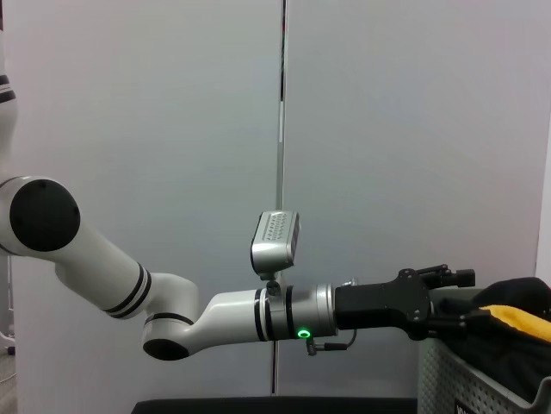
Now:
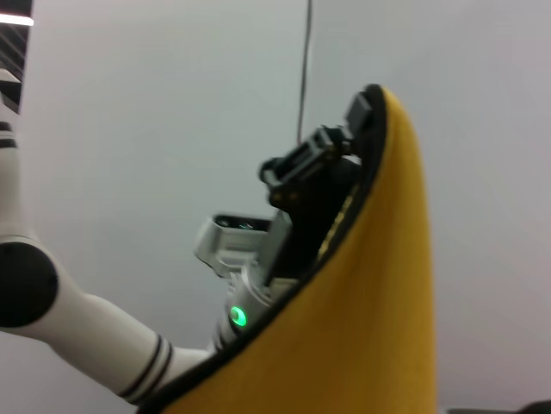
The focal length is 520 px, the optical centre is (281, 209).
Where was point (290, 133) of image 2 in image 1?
[272, 42]
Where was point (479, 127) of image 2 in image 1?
[457, 24]
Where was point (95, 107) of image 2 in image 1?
[75, 26]
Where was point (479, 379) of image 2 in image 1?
[453, 261]
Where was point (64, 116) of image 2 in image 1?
[46, 38]
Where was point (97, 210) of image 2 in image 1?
[92, 130]
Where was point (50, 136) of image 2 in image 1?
[36, 59]
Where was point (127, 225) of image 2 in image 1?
[123, 143]
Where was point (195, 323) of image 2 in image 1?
[197, 229]
